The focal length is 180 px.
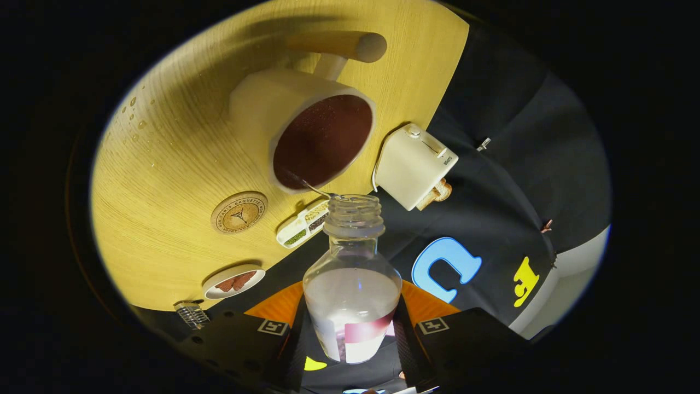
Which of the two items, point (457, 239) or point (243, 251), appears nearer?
point (243, 251)

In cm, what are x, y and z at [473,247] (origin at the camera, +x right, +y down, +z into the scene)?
(53.3, 21.9, 65.3)

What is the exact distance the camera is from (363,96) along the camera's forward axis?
8.5cm

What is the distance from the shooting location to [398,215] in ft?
2.273

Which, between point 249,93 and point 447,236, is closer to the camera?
point 249,93

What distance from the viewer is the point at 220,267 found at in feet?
0.848

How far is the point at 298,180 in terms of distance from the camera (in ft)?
0.391

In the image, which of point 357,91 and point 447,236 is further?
point 447,236

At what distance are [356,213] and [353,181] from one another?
14.61 inches

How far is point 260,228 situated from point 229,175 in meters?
0.157

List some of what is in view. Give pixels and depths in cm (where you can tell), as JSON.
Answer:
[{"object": "cup", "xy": [306, 128]}, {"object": "wooden table", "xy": [163, 164]}, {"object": "bottle", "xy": [353, 285], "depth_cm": 8.4}]

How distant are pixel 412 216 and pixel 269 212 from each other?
0.562m

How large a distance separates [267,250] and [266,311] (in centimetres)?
33.8

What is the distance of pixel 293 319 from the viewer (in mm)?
72

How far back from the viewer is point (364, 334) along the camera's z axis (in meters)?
0.081

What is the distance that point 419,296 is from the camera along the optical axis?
0.312 ft

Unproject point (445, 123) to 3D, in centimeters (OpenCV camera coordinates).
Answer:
(51.8, -53.0, 83.1)

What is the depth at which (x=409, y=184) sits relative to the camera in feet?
1.359
